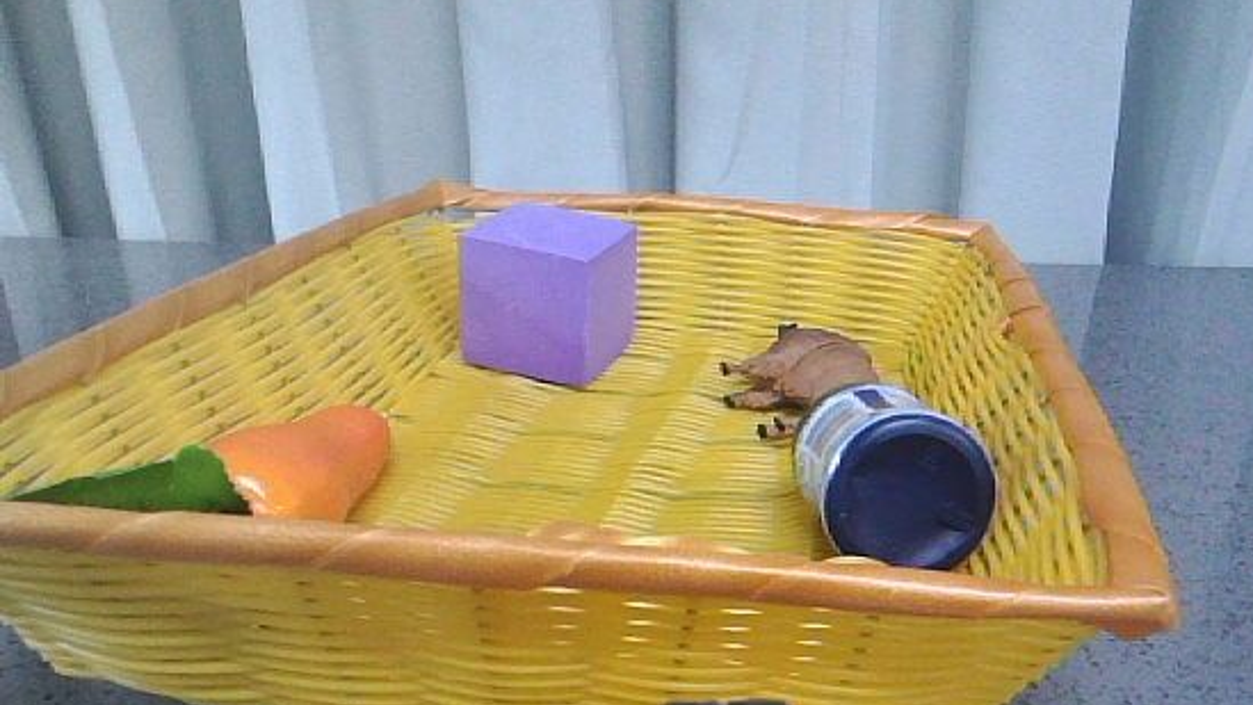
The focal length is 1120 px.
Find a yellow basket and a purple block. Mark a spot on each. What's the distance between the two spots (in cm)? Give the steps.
Yellow basket: at (564, 560), depth ≈ 21.7 cm
Purple block: at (551, 272), depth ≈ 46.8 cm
Offset across the image ≈ 11.6 cm
Depth offset = 46.8 - 21.7 = 25.1 cm
Straight-line distance = √(offset across the image² + depth offset²) = √(11.6² + 25.1²) = 27.7 cm
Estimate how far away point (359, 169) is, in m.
0.737
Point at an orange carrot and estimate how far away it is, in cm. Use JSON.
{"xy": [311, 466], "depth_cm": 33.3}
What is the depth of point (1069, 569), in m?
0.256
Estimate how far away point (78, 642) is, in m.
0.257
